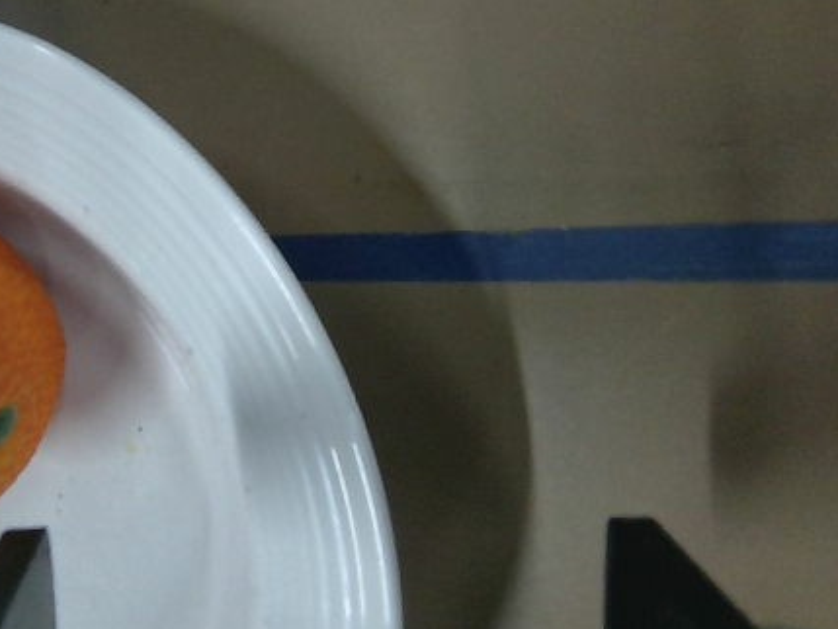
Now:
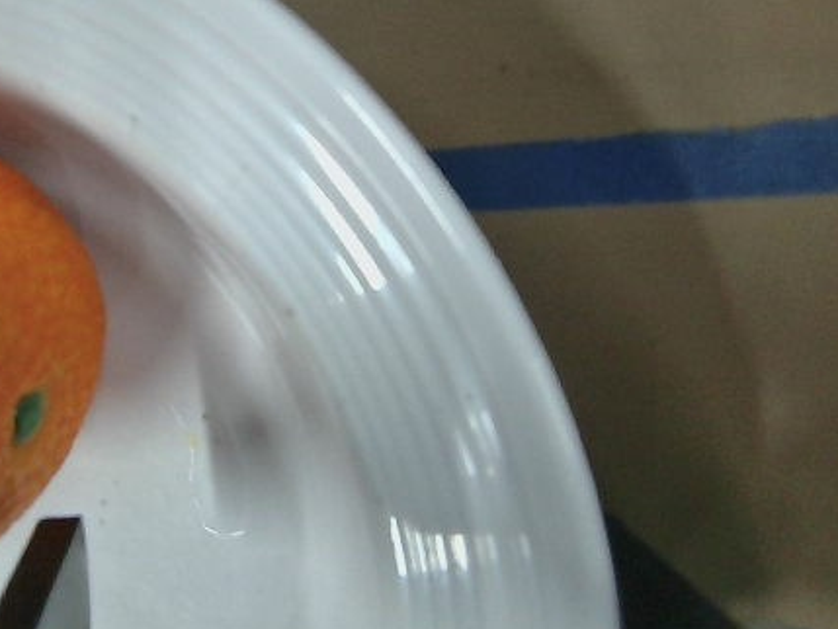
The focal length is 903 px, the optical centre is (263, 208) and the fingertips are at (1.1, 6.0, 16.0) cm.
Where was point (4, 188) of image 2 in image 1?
out of view
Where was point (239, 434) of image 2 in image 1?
[164, 444]
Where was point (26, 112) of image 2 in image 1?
[11, 194]
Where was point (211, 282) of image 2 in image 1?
[147, 329]
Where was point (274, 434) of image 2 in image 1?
[189, 445]
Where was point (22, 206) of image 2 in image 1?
[3, 270]
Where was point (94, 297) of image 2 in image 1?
[55, 337]
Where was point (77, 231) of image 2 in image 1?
[46, 287]
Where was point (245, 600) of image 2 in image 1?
[165, 576]
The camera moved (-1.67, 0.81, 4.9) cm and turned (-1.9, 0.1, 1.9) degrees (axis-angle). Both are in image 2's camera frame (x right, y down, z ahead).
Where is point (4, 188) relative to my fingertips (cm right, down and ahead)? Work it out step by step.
Same point in image 1: out of view, so can't triangulate
Depth by eye: about 14.0 cm
Right of the camera = (x - centre x) * depth / focal length = (4 - 263) * 14.0 / 903 = -4.0 cm
Down from the camera = (y - centre y) * depth / focal length = (188 - 208) * 14.0 / 903 = -0.3 cm
Offset = (right, down, depth) - fingertips = (-4.0, -0.3, 14.0) - (1.1, 6.0, 16.0) = (-5.1, -6.3, -2.0) cm
Between the fingers? no
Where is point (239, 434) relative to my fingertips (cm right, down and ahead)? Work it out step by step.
Same point in image 1: (164, 444)
Lens distortion: small
Corrected for the turn = (164, 444) rotated by (1.9, -0.1, -1.9) degrees = (171, 415)
Disparity in x = 171 - 239 = -68 px
Pixels from centre = 171 - 263 = -92 px
Depth = (focal length * move right - pixels from centre * move ahead) / disparity = (903 * (-1.67) - (-92) * 4.9) / (-68) = (-1508.01 - (-450.8)) / (-68) = -1057.21 / (-68) = 15.5 cm
Right of the camera = (x - centre x) * depth / focal length = (239 - 263) * 15.5 / 903 = -0.4 cm
Down from the camera = (y - centre y) * depth / focal length = (434 - 208) * 15.5 / 903 = 3.9 cm
Offset = (right, down, depth) - fingertips = (-0.4, 3.9, 15.5) - (1.1, 6.0, 16.0) = (-1.5, -2.1, -0.5) cm
Between the fingers? no
